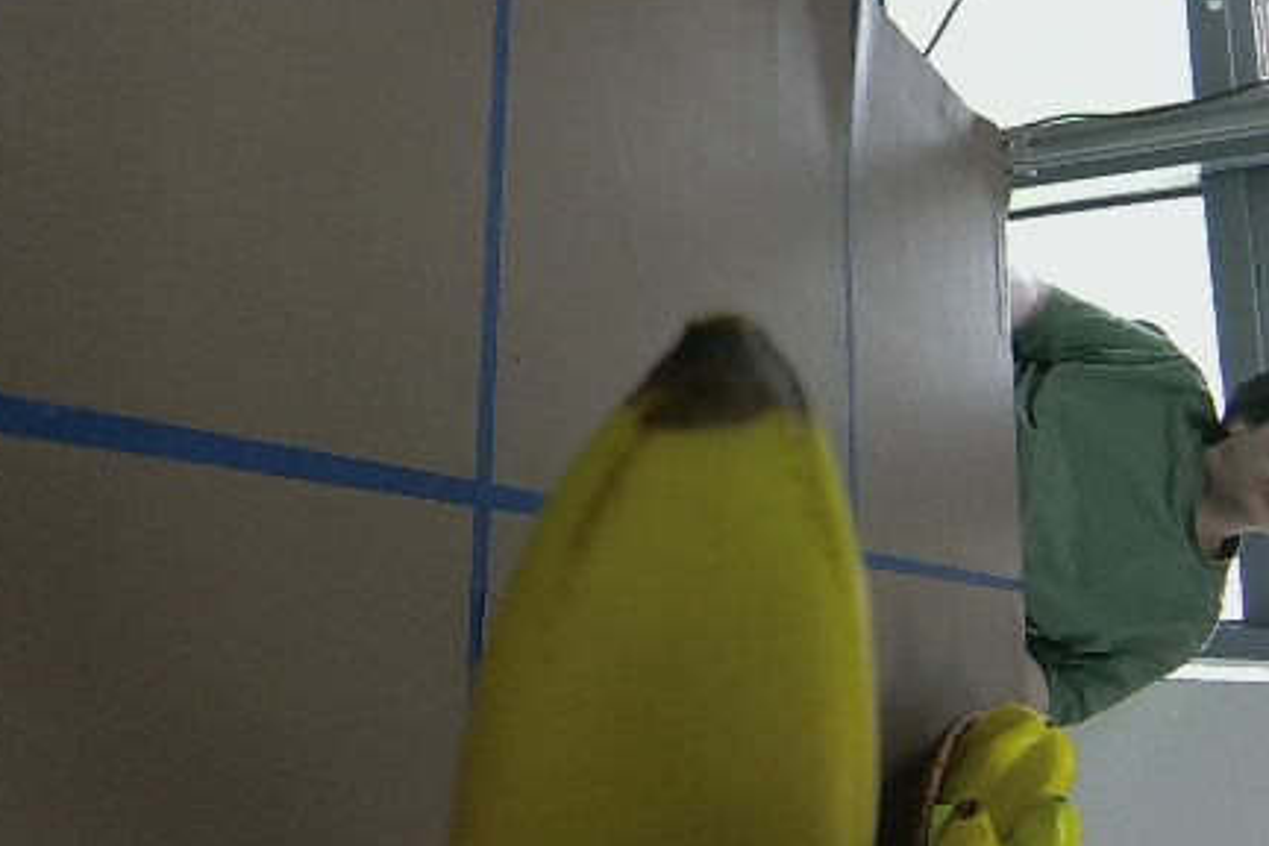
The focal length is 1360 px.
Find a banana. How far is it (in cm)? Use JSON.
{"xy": [668, 768], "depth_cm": 10.5}
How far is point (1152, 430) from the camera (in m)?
1.86
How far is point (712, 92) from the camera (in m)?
0.74
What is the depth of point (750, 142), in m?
0.77
